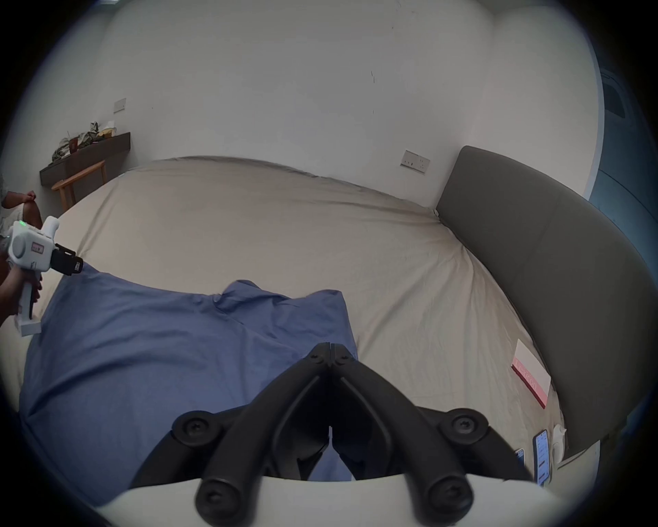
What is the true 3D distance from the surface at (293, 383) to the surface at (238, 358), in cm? 21.1 cm
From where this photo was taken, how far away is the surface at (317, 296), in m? 0.339 m
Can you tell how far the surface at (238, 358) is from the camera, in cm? 23.2 cm
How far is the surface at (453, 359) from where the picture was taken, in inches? 12.1 in
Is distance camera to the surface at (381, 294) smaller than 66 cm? yes
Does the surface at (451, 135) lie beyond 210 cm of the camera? no
